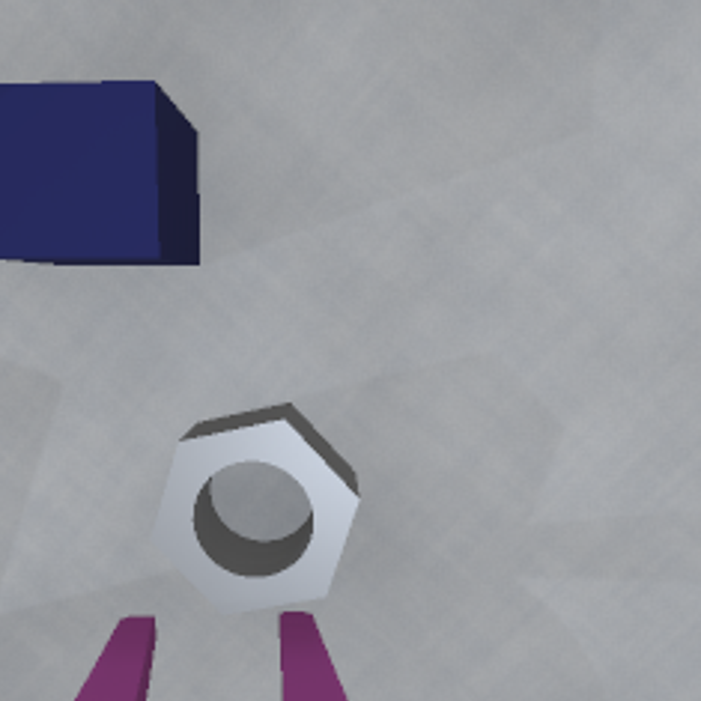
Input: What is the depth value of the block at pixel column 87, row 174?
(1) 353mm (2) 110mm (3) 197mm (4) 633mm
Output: (2) 110mm
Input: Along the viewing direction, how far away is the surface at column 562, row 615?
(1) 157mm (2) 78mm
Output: (1) 157mm
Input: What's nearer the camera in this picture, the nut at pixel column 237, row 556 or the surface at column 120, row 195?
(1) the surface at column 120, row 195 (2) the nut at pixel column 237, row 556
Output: (1) the surface at column 120, row 195
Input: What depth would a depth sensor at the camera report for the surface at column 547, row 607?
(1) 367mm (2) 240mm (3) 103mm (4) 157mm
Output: (4) 157mm
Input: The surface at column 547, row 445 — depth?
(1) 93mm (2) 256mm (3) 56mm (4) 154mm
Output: (4) 154mm
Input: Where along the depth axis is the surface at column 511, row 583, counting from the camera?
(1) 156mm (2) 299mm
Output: (1) 156mm
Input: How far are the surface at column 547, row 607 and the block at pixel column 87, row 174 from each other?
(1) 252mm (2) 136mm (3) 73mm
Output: (2) 136mm
